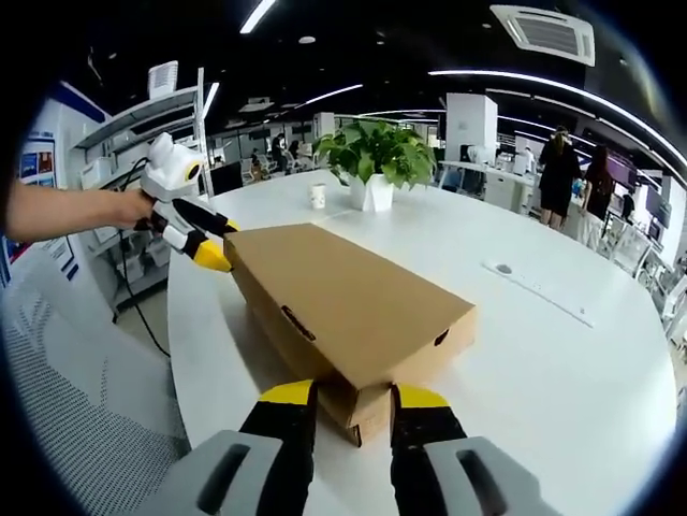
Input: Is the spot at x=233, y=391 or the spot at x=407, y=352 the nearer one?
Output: The spot at x=407, y=352
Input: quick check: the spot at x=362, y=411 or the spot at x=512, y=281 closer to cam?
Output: The spot at x=362, y=411
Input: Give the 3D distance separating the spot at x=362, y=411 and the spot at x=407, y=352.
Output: 3.9 cm
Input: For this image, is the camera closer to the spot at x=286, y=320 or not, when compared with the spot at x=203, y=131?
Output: Yes
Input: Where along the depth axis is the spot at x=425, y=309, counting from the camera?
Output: 13.9 cm
